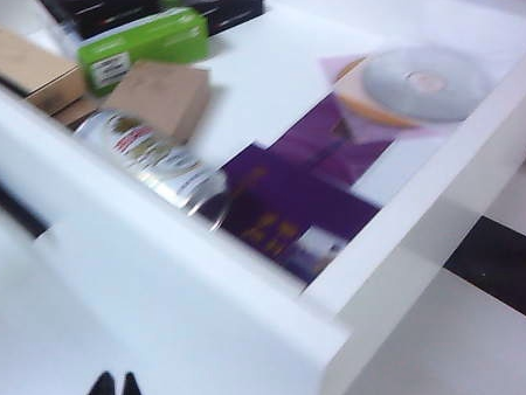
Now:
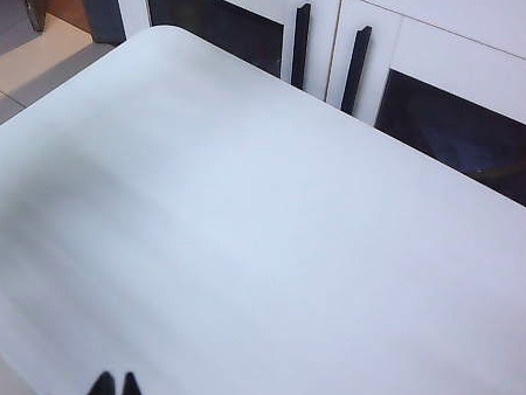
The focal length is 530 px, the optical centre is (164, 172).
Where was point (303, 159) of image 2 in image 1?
hidden
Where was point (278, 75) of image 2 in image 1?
hidden
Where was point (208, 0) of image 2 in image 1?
hidden
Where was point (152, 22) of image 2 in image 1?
hidden
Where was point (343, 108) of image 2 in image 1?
hidden
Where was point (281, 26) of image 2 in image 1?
hidden
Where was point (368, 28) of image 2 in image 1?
hidden
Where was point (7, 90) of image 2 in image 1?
hidden
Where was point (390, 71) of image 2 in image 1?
hidden
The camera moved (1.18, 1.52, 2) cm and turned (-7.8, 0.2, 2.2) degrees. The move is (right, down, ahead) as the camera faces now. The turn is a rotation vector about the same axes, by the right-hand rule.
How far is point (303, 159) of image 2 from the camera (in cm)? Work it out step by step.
In image 1: hidden, so can't triangulate
Estimated depth ≈ 58.4 cm
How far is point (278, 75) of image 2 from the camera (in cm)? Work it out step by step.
In image 1: hidden, so can't triangulate
Estimated depth ≈ 72.7 cm
